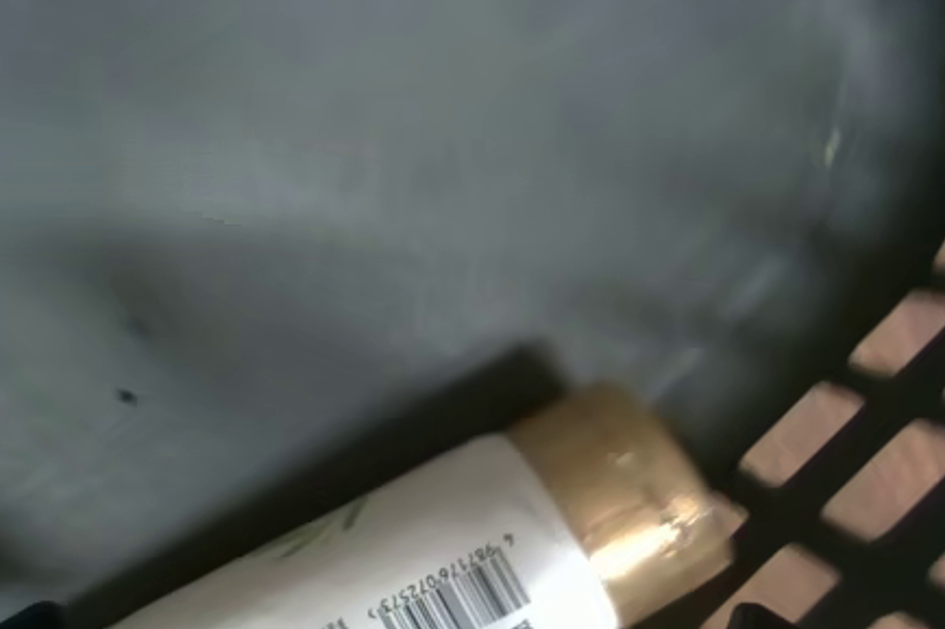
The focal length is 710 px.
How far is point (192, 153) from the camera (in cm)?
14.0
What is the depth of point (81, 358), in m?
0.146
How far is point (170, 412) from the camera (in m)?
0.154
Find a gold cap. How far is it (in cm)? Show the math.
Location: (615, 471)
Endpoints: (568, 399), (685, 590)
Span in pixels = √((685 - 568)² + (590 - 399)²) = 224 px
Real span ≈ 4.2 cm
Depth = focal length · real span / span in pixels = 710 · 4.2 / 224 = 13.3 cm
